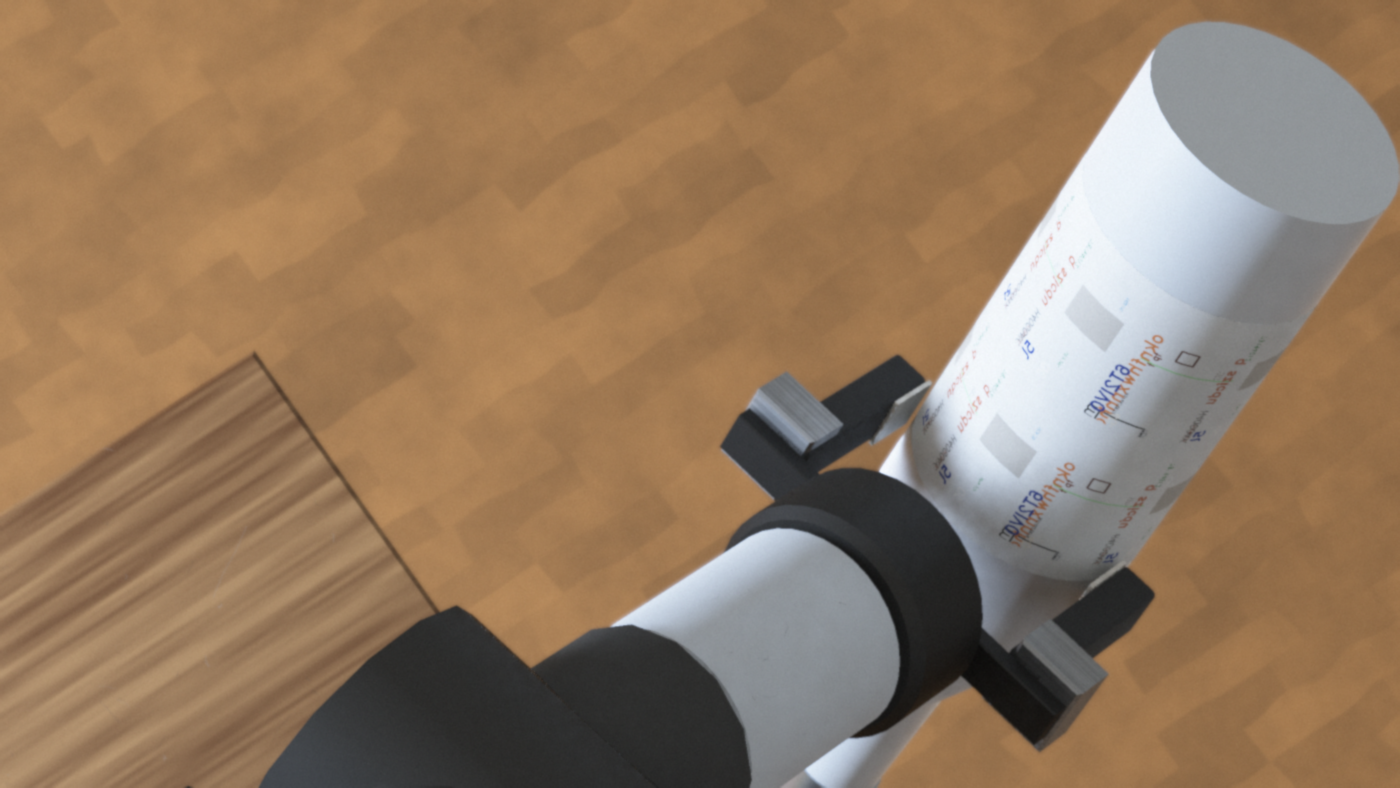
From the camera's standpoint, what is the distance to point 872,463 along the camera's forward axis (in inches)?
100.88

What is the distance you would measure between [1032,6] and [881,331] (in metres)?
0.224

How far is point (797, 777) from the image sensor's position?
139.4cm

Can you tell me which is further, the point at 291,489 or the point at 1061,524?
the point at 291,489

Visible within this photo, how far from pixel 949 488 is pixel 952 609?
2.62 inches

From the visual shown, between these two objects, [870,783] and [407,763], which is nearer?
[407,763]

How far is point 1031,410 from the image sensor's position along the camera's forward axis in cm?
125.6

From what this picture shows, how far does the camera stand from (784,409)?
1272 mm

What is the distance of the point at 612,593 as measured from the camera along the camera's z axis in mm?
2537

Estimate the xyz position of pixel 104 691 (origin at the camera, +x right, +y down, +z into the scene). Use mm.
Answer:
(-206, 103, 1560)

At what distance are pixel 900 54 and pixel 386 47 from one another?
0.991 ft

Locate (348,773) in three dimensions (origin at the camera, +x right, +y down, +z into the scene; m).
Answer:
(-0.086, 0.092, 1.098)

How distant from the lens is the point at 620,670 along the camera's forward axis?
3.773ft

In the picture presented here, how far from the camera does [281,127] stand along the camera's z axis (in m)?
2.636

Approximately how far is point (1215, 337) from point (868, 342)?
136.5cm

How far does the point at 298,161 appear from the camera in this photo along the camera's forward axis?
103.50 inches

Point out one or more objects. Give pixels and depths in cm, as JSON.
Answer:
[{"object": "bottle", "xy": [1136, 327], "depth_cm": 122.5}]

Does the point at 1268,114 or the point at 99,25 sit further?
the point at 99,25
